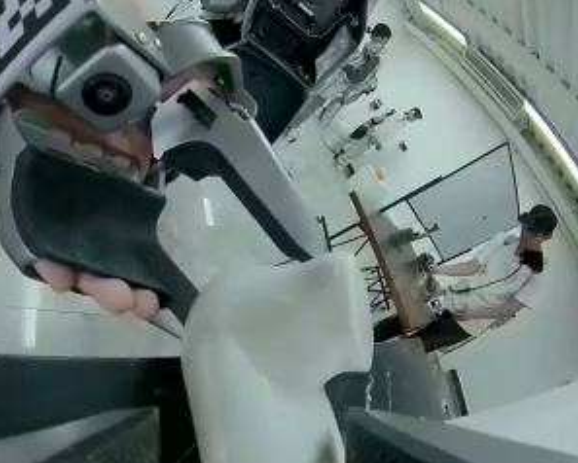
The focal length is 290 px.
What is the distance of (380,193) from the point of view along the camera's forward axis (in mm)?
4973

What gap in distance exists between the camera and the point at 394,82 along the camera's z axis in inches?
202.33

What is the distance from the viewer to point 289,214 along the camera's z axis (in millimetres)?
132

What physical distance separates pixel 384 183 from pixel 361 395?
505.3 centimetres

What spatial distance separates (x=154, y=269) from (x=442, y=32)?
639.1cm

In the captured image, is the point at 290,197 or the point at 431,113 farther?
the point at 431,113

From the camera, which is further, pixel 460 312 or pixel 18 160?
pixel 460 312

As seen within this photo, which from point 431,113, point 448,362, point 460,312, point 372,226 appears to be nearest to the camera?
point 372,226

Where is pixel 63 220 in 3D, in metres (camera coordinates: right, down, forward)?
(-0.101, -0.007, 0.109)

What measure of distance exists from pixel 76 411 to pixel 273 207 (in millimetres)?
120

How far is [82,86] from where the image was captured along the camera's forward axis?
3.75 inches

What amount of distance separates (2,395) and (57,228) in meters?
0.074

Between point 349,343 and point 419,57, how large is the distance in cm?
637.2

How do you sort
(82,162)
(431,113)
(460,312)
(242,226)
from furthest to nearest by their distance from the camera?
(431,113) → (242,226) → (460,312) → (82,162)

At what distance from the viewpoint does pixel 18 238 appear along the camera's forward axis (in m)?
0.095

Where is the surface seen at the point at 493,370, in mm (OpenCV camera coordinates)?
(3027, 1894, 3610)

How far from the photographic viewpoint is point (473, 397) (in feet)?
11.900

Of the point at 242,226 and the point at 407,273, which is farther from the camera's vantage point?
the point at 242,226

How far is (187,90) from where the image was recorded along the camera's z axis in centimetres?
13.3

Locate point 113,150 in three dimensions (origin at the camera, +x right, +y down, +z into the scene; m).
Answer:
(-0.089, -0.044, 0.134)

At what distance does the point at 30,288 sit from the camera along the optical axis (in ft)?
2.415

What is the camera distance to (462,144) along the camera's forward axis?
14.668 ft

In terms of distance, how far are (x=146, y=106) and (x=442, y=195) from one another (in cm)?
273.9
